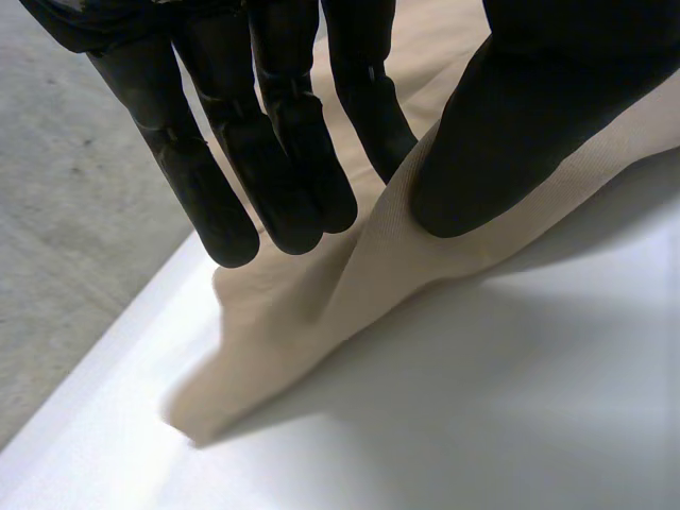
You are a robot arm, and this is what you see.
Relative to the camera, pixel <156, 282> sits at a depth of 20.3 in.
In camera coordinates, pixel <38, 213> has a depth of 18.6 in.
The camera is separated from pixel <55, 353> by 18.3 in.
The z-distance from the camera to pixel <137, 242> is 21.2 in.
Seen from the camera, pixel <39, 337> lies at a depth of 18.0 in.
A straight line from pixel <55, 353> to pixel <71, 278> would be 3.4 in long.
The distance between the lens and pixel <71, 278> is 19.1 in.
